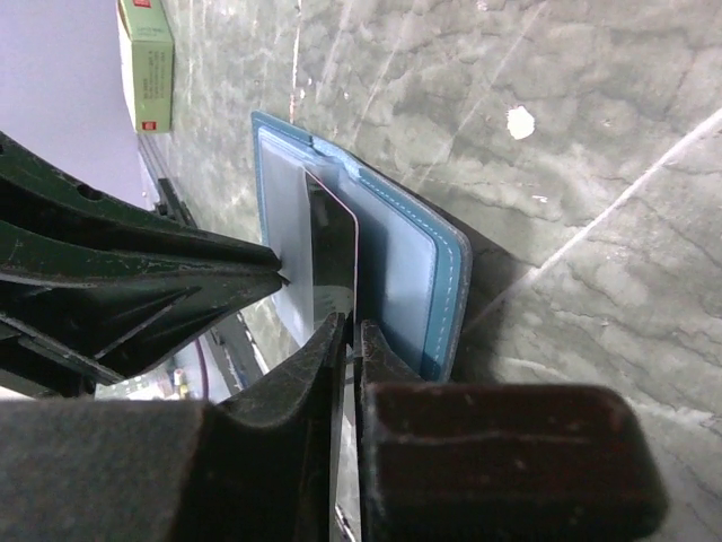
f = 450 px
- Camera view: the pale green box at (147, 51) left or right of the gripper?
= left
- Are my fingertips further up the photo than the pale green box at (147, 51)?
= no
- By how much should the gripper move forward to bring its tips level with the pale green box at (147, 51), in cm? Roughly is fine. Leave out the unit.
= 28
